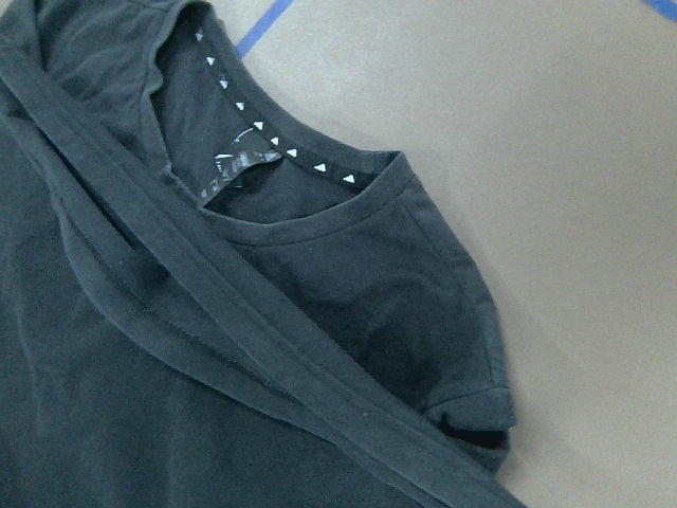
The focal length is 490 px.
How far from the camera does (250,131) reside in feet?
1.028

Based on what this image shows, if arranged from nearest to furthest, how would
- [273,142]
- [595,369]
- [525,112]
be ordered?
[595,369], [525,112], [273,142]

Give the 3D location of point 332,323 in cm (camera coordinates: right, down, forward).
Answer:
(-0.4, 4.2, 29.1)

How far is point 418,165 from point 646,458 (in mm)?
197

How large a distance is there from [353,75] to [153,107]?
0.139 meters

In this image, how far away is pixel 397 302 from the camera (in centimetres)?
28.2

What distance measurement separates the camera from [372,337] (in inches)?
11.18

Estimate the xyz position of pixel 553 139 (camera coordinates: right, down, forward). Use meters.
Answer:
(0.122, -0.065, 0.279)

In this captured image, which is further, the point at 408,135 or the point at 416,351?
the point at 408,135

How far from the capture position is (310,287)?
0.297 metres

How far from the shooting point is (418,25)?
0.997 ft

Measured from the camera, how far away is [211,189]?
320 millimetres

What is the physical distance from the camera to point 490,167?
285mm

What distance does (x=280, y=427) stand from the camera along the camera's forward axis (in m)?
0.289

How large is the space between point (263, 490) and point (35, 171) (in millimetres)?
276

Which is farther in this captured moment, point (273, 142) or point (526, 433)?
point (273, 142)

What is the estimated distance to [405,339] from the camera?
0.913 ft

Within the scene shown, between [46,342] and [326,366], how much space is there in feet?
0.680

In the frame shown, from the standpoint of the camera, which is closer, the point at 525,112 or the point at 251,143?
the point at 525,112

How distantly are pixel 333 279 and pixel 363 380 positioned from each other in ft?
0.201

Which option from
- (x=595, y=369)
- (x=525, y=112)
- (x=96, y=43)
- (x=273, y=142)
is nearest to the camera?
(x=595, y=369)

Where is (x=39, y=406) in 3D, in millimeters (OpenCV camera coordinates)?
(-206, 106, 335)

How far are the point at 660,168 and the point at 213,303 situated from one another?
26.8cm
